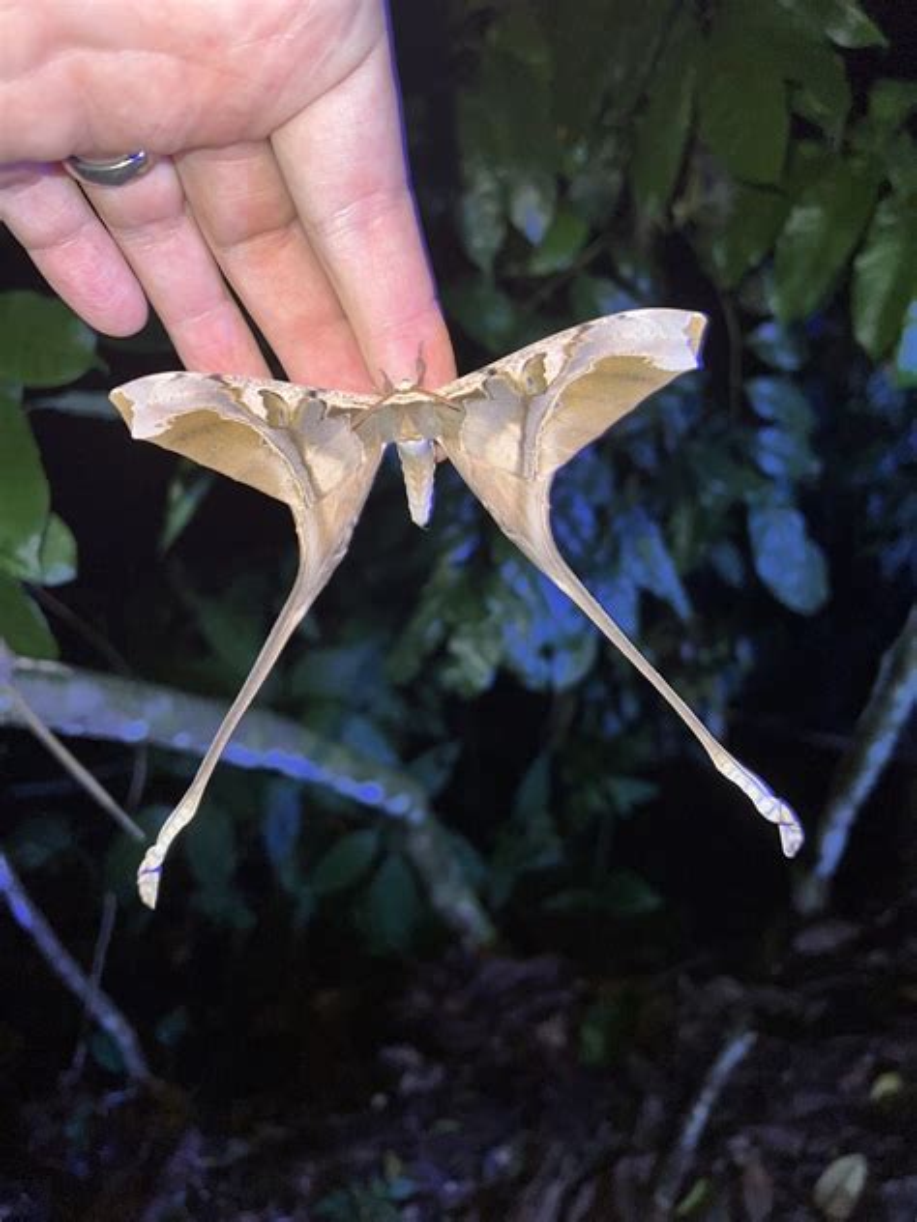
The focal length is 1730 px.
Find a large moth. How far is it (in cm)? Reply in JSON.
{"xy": [426, 426], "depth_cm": 36.9}
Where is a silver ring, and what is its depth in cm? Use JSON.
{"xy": [109, 169], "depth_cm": 42.4}
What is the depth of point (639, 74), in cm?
45.8
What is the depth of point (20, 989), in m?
0.525
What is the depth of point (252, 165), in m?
0.430
